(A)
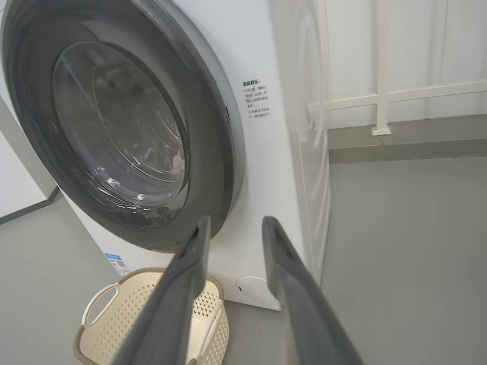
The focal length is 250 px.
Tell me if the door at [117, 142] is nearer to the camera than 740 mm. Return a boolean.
true
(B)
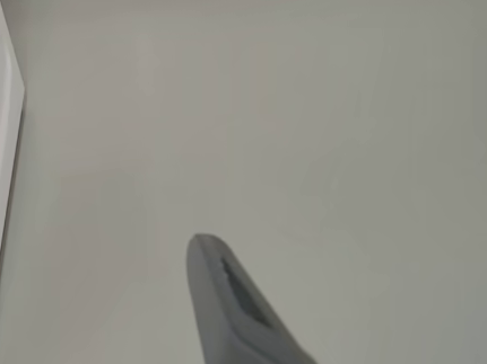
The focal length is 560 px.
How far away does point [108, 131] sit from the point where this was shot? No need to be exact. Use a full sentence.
Measured from the camera, point [108, 131] is 634 mm away.
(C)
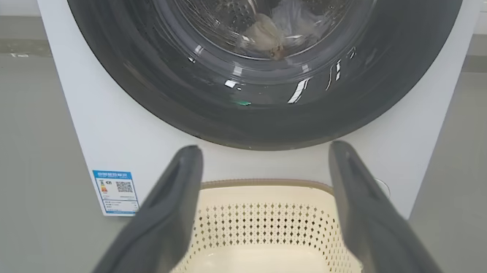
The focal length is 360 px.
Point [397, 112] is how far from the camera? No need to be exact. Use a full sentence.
The distance from the camera to point [397, 112] is 517 mm.
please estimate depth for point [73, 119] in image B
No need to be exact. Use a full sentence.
Relative to the camera, point [73, 119] in image B sits at a depth of 645 mm.
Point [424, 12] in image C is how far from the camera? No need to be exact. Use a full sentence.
Along the camera's viewing axis, point [424, 12] in image C is 388 mm out.
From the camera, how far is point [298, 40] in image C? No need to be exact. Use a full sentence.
Relative to the camera, point [298, 40] in image C sits at a depth of 543 mm.
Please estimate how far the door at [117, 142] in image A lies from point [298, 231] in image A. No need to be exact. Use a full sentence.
The estimated distance from point [298, 231] in image A to the door at [117, 142] in image A is 430 mm.
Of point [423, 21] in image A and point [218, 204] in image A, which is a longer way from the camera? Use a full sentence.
Checking point [423, 21] in image A against point [218, 204] in image A, the farther from the camera turns out to be point [423, 21] in image A.
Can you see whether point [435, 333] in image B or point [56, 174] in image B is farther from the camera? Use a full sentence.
Comparing how far point [435, 333] in image B and point [56, 174] in image B are from the camera, the farther is point [56, 174] in image B.
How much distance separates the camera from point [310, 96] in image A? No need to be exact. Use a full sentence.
The camera sees point [310, 96] in image A at a depth of 435 mm.
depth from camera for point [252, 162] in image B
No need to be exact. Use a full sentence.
The z-distance from the camera to point [252, 162] in image B is 598 mm.
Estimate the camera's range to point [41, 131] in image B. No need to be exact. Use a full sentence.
The range from the camera to point [41, 131] in image B is 629 mm.
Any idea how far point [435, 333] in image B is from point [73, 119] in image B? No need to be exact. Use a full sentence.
The Euclidean distance from point [435, 333] in image B to point [73, 119] in image B measures 419 mm.
